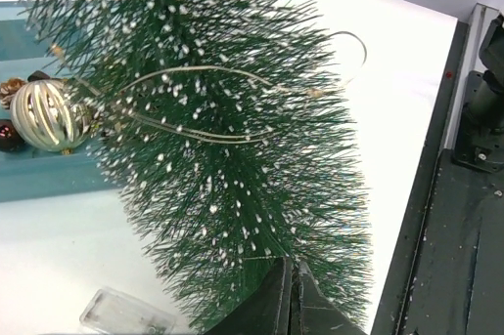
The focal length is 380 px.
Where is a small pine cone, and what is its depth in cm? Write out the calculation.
Pixel: (7, 89)
Opposite edges: (0, 102), (16, 78)
Apparent size = sqrt((16 - 0)^2 + (102 - 78)^2) = 29 px
True size ≈ 3.5 cm
Depth = focal length * true size / apparent size = 380 * 3.5 / 29 = 45.9 cm
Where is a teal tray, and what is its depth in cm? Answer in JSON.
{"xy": [33, 173], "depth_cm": 34.1}
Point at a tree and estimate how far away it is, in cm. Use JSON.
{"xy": [207, 84], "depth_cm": 14.4}
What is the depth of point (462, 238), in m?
0.442
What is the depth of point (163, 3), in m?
0.132
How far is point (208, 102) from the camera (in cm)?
14.6
